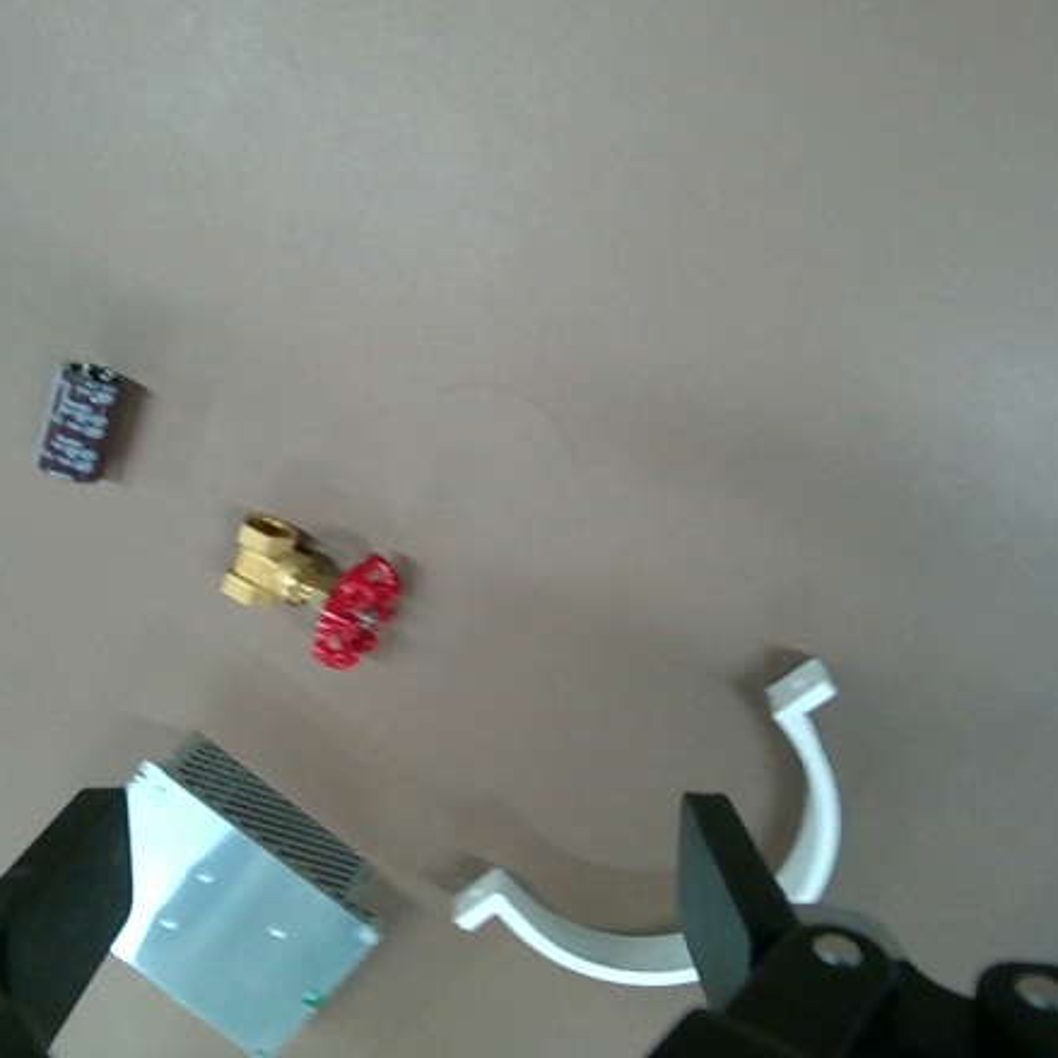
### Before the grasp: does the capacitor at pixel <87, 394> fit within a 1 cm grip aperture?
No

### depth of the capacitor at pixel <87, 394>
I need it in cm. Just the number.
39.3

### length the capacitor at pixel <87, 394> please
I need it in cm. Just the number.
5.0

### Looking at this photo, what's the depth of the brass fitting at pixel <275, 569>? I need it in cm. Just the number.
40.0

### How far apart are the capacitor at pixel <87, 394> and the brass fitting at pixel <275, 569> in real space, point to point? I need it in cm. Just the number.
10.8

